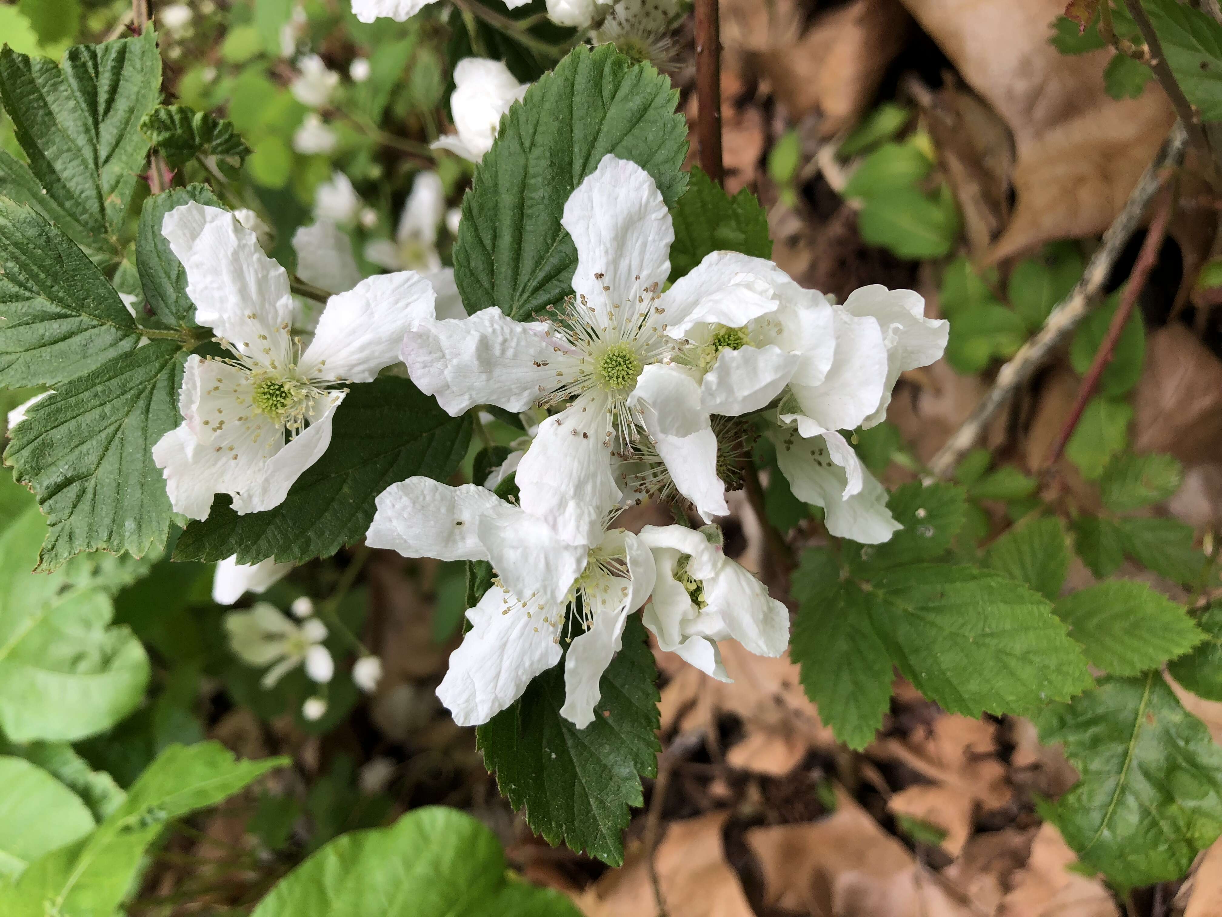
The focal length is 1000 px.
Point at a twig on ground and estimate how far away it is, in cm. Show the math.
Position in the image: (1063, 308)
Opposite edges: (939, 477), (1186, 132)
Size in pixels = sqrt((1186 - 939)^2 + (477 - 132)^2) = 424 px
Physical size: about 6.8 cm
Distance from the camera = focal length * physical size / size in pixels = 1000 * 6.8 / 424 = 16.0 cm
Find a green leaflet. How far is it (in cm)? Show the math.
Position in the image: (340, 478)
Opposite edges: (176, 559), (445, 412)
Size in pixels = sqrt((445 - 176)^2 + (559 - 412)^2) = 307 px
Physical size: about 3.2 cm
Distance from the camera = focal length * physical size / size in pixels = 1000 * 3.2 / 307 = 10.4 cm
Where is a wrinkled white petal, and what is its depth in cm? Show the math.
Position in the image: (619, 235)
Opposite edges: (611, 322), (620, 159)
Size in pixels = sqrt((620 - 611)^2 + (322 - 159)^2) = 163 px
Physical size: about 1.6 cm
Distance from the camera = focal length * physical size / size in pixels = 1000 * 1.6 / 163 = 9.8 cm
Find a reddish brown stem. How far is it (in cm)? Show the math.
Position in the image: (1120, 318)
Opposite edges: (1046, 467), (1173, 179)
Size in pixels = sqrt((1173 - 1046)^2 + (467 - 179)^2) = 315 px
Physical size: about 4.5 cm
Distance from the camera = focal length * physical size / size in pixels = 1000 * 4.5 / 315 = 14.3 cm
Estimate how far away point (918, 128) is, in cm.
19.0
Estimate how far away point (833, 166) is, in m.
0.20
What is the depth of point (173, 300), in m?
0.10
